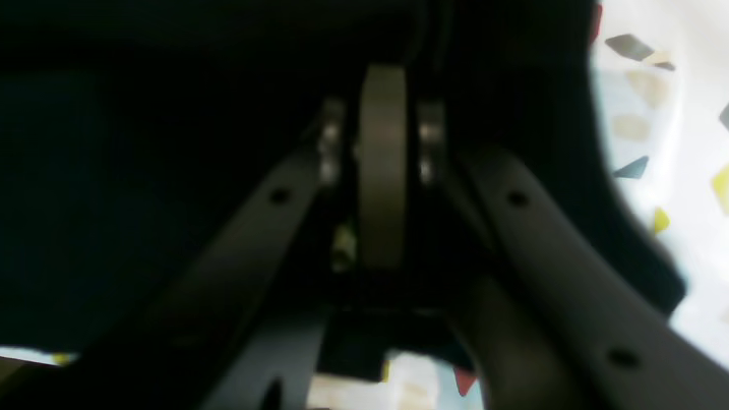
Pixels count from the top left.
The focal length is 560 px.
Prompt: What's the camera depth reading for the spot at (x=219, y=26), in cm? A rough figure will do. Tell me briefly.
Response: Its depth is about 15 centimeters.

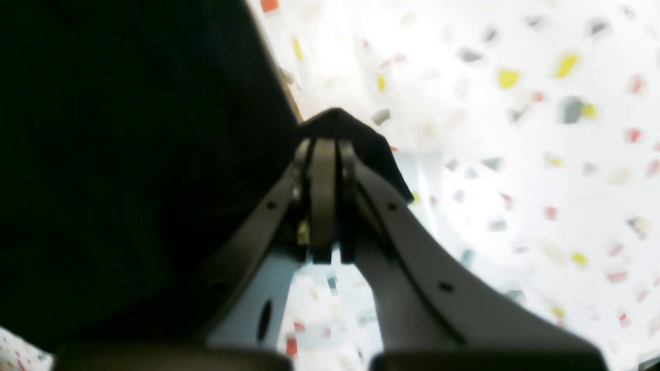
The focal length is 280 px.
Prompt: What's the camera depth reading for the spot at (x=483, y=74), in cm? A rough figure will do. Tell me briefly.
Response: Its depth is about 14 centimeters.

